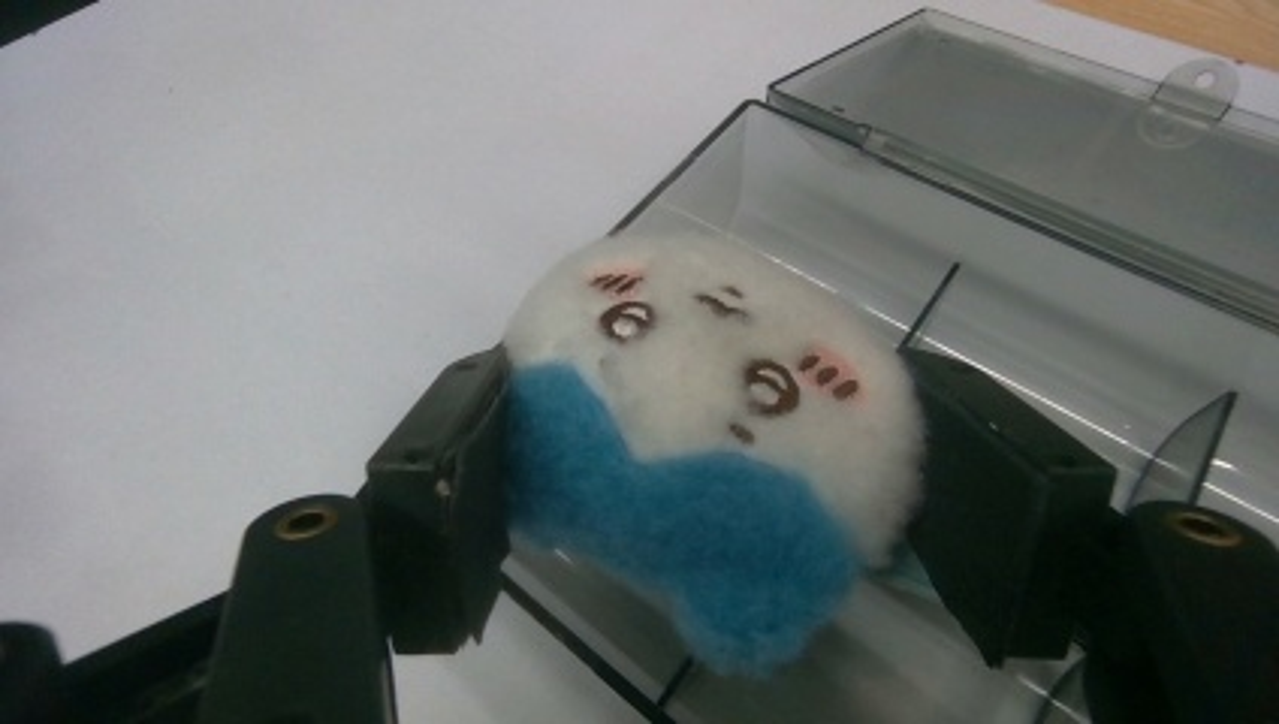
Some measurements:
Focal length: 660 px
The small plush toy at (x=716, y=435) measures 5.3 centimeters across.
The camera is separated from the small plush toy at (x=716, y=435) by 6.7 centimeters.
